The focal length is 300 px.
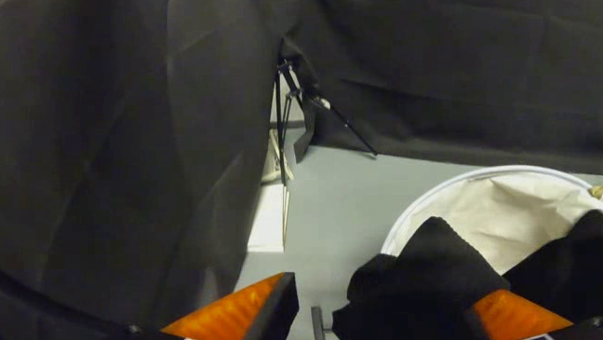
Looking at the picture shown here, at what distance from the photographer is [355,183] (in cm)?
102.6

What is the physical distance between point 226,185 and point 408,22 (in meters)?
0.76

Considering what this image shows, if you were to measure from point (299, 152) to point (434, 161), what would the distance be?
1.632ft

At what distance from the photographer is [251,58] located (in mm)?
801

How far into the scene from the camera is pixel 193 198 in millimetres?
800

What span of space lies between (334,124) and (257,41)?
425 mm

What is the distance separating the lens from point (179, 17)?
584mm

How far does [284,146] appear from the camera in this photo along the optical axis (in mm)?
1089

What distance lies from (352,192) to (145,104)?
714mm

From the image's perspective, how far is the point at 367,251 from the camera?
0.85 metres

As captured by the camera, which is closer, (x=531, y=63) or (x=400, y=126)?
(x=531, y=63)

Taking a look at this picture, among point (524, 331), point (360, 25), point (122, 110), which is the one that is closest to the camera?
point (524, 331)

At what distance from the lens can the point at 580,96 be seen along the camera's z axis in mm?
584

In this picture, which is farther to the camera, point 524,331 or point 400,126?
point 400,126

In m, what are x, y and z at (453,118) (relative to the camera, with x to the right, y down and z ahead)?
(0.512, -0.194, 0.899)

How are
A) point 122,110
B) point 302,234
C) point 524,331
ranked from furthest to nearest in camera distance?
point 302,234, point 122,110, point 524,331

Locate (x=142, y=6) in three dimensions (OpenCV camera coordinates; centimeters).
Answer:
(-37.5, -38.2, 49.6)

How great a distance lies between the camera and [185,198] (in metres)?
0.78

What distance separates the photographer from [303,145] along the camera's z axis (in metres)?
1.08

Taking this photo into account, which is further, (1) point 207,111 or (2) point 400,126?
(2) point 400,126

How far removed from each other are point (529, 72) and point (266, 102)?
82.6cm

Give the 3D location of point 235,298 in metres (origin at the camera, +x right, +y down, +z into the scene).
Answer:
(-0.033, 0.067, 0.125)

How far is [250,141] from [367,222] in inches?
18.36
